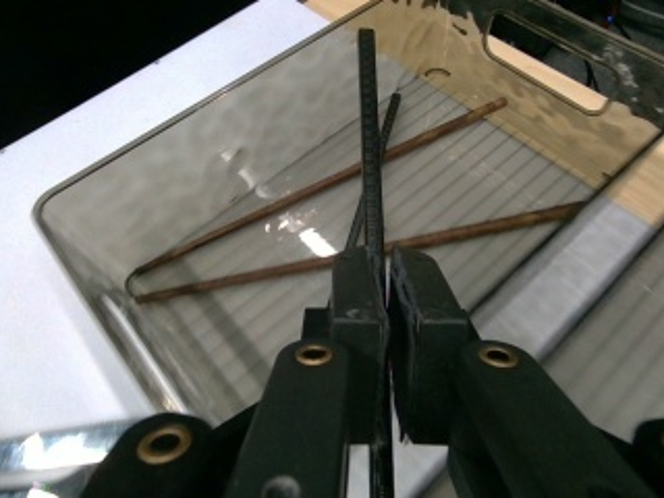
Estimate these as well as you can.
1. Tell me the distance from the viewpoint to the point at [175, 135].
Approximately 0.214 m.
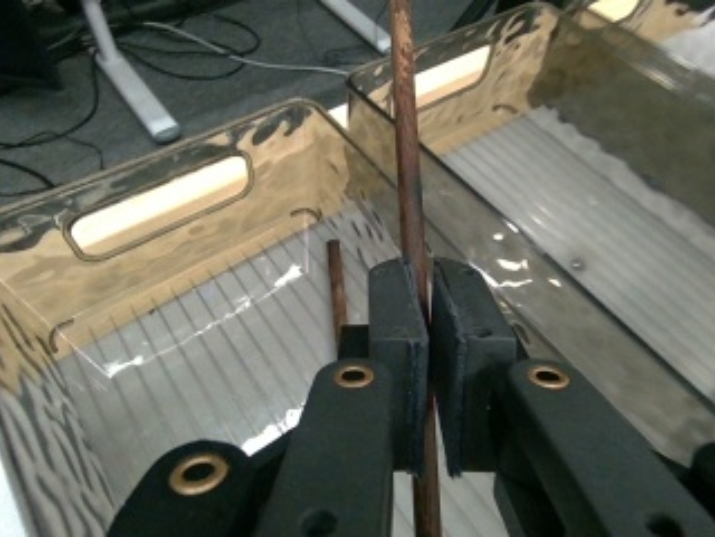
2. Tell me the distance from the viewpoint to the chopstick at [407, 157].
Approximately 0.120 m.
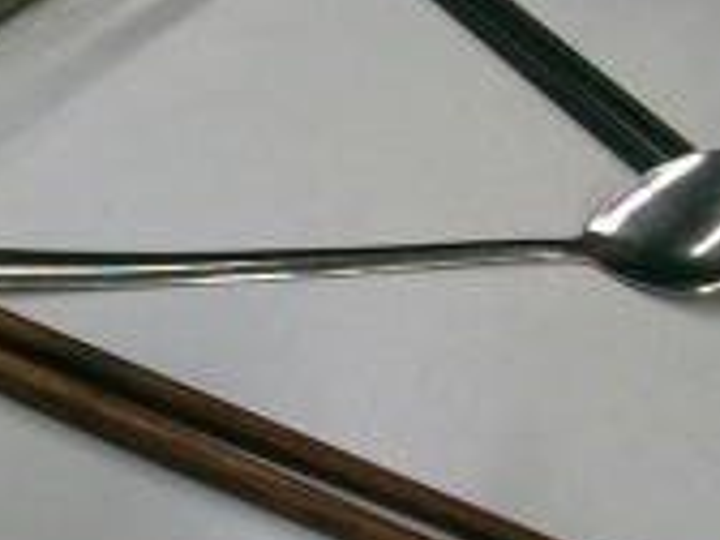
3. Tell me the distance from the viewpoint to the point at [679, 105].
Approximately 0.257 m.
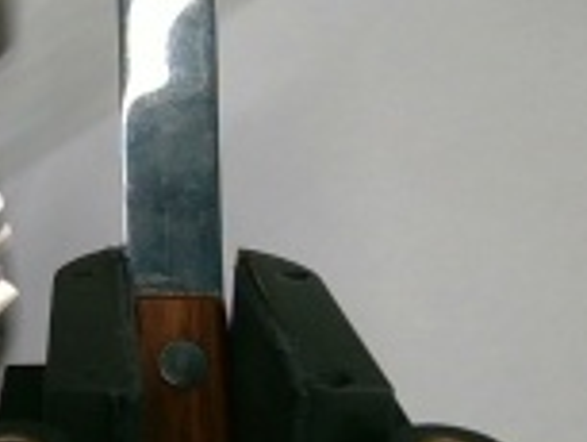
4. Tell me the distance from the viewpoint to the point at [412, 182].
Approximately 0.215 m.
